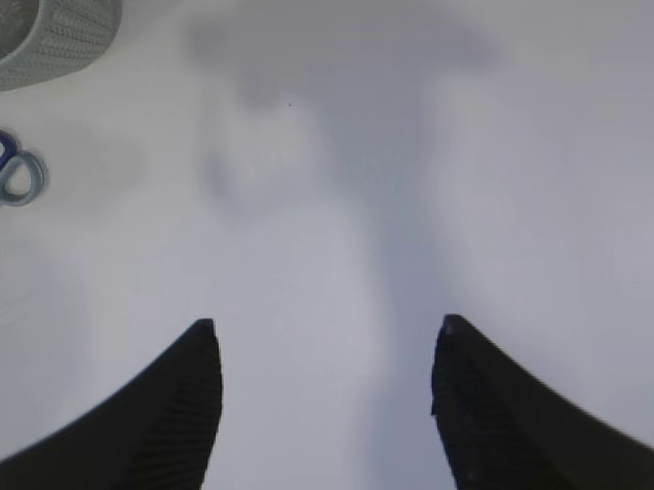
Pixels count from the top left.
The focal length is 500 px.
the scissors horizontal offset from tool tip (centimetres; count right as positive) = -19.0
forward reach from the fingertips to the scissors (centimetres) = 21.0
